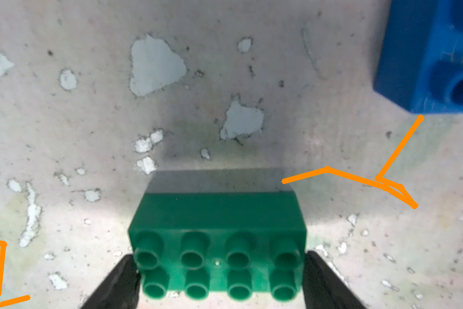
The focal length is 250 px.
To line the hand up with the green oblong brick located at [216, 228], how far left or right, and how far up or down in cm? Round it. 0 to the right / 2 up
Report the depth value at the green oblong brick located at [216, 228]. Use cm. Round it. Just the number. 9
